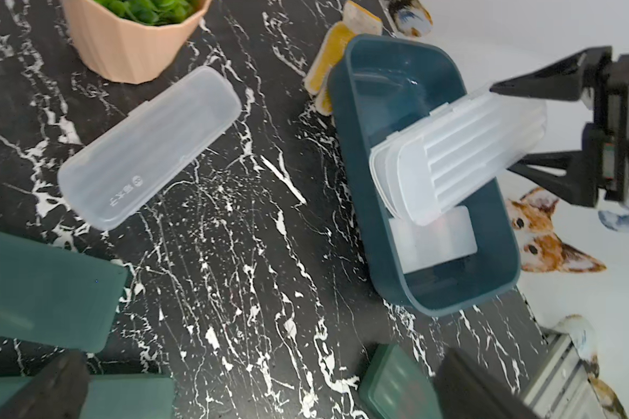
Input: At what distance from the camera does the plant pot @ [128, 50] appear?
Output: 0.329 m
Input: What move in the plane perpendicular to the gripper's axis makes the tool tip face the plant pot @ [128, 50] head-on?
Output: 0.125 m left; 0.025 m up
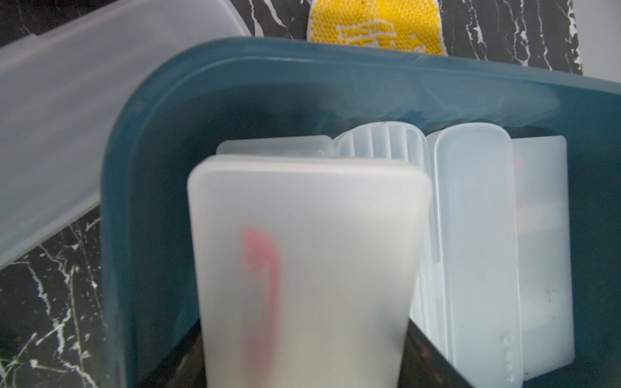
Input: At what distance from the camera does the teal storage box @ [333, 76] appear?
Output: 0.095 m
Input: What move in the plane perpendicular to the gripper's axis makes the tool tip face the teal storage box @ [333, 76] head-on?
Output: 0.013 m right; 0.087 m up
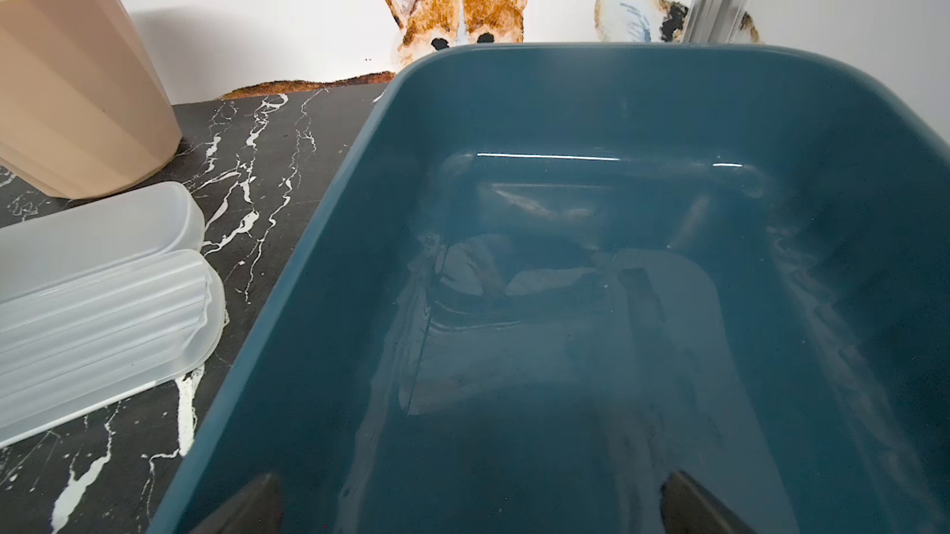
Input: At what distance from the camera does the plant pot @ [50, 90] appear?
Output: 0.237 m
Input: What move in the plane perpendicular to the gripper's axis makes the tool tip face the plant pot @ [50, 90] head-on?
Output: 0.262 m left; 0.076 m up
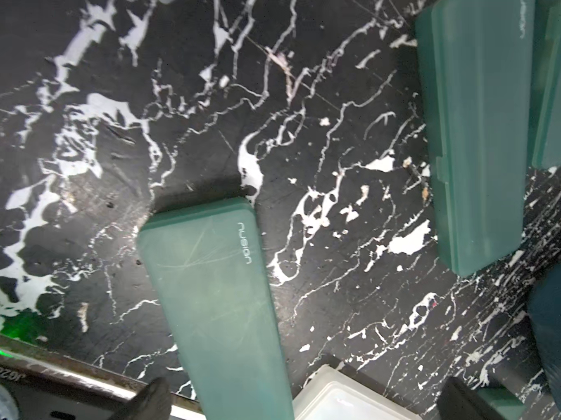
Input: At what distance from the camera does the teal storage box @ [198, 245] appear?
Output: 0.161 m
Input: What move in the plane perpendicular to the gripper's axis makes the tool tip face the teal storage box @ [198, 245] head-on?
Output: 0.063 m left; 0.010 m up
